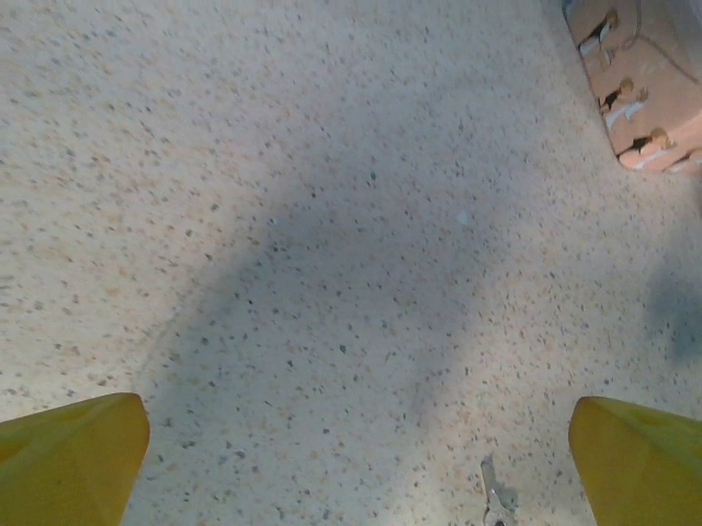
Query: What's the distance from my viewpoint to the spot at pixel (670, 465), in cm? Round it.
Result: The depth is 7 cm.
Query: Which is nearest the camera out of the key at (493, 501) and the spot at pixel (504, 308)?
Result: The key at (493, 501) is the nearer one.
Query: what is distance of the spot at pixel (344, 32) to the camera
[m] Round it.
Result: About 0.29 m.
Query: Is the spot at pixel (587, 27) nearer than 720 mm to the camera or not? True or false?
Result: true
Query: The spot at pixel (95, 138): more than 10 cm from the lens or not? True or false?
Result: true
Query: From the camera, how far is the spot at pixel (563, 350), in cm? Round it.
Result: Around 26 cm.
